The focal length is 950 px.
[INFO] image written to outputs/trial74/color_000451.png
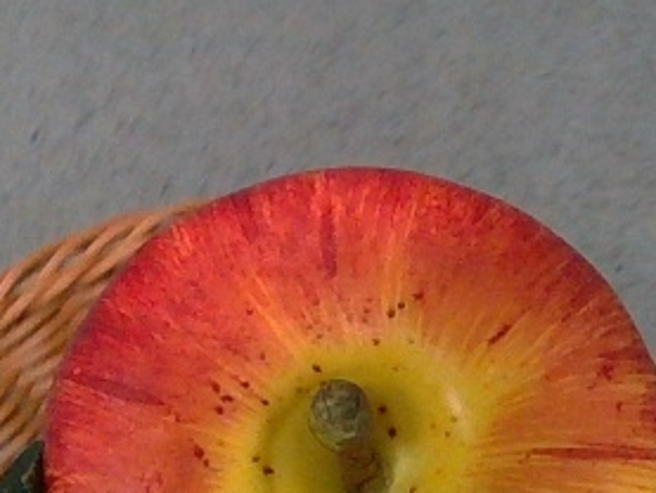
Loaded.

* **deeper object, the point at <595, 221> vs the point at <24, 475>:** the point at <595, 221>
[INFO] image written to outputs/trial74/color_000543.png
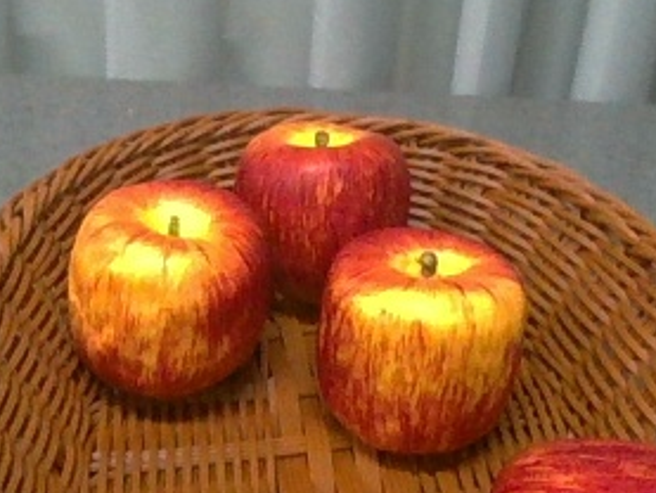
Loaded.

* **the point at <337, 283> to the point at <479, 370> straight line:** 51mm
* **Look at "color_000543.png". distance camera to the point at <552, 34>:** 677mm
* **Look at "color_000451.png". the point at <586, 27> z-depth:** 389mm
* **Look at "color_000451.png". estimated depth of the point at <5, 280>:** 241mm
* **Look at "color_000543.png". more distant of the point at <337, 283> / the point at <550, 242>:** the point at <550, 242>
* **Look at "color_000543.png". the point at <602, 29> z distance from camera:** 652mm
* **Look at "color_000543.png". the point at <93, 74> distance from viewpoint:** 669mm
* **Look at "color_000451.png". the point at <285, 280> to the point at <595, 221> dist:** 263mm
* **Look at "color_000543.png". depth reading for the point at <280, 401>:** 330mm
